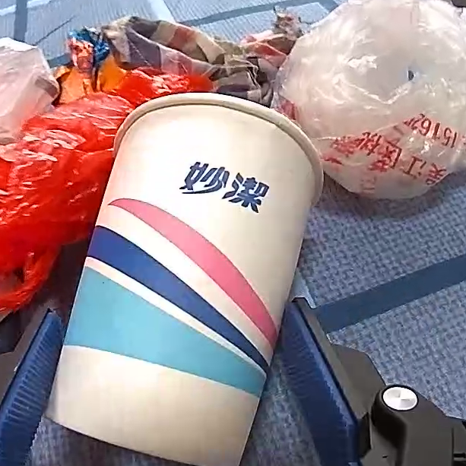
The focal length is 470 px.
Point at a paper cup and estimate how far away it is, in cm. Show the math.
Location: (216, 180)
Endpoints: (89, 249), (285, 300)
Size in the image = √((285 − 89)² + (300 − 249)²) = 203 px
Actual size ≈ 4.9 cm
Distance from the camera = focal length × actual size / size in the image = 470 × 4.9 / 203 = 11.3 cm
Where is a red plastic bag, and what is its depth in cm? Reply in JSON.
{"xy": [34, 198], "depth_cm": 14.1}
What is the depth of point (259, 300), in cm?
10.4
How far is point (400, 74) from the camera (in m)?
0.14
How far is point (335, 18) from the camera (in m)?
0.16
